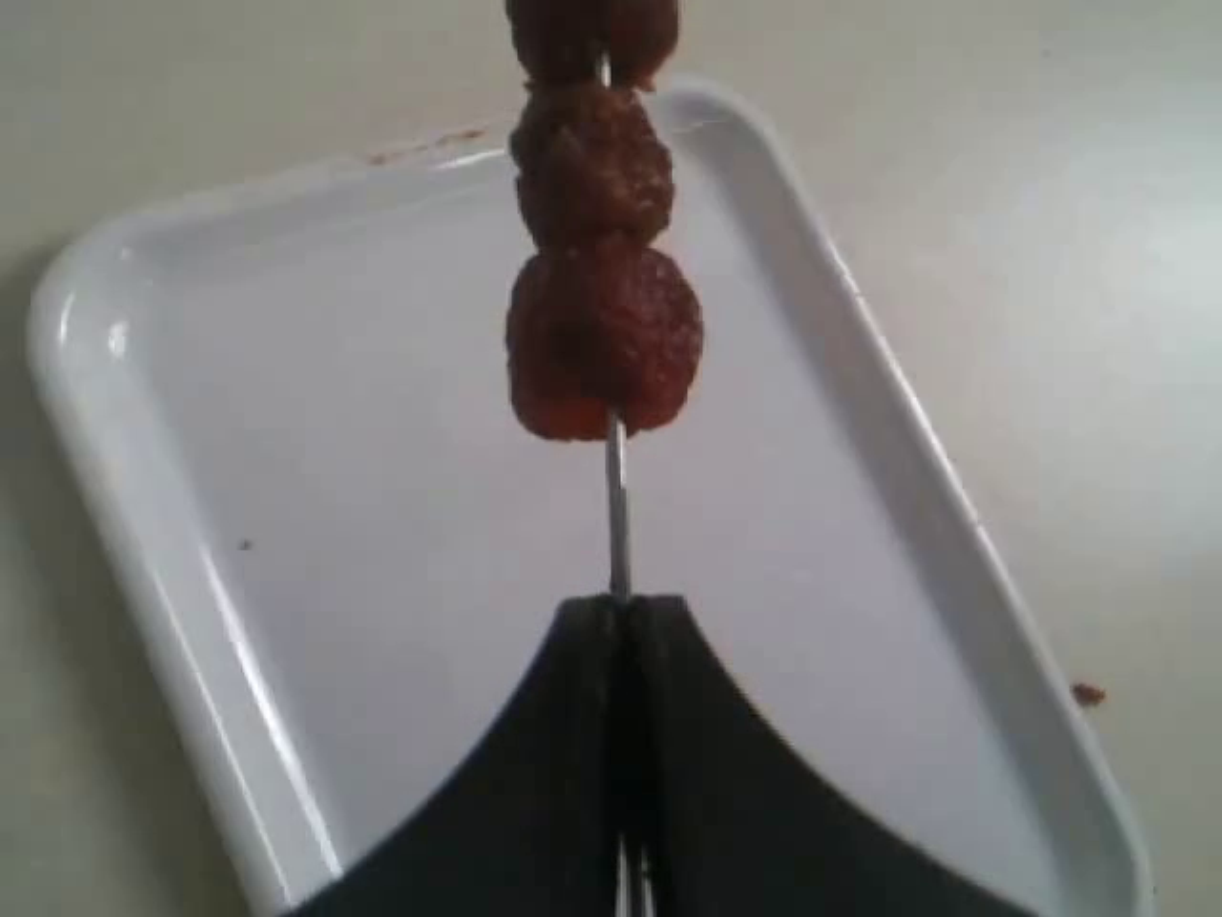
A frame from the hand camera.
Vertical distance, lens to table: 21.3cm
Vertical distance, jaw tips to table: 9.7cm
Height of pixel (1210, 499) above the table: 0.0cm
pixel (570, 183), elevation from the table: 12.2cm
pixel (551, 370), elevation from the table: 11.4cm
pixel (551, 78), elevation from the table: 12.0cm
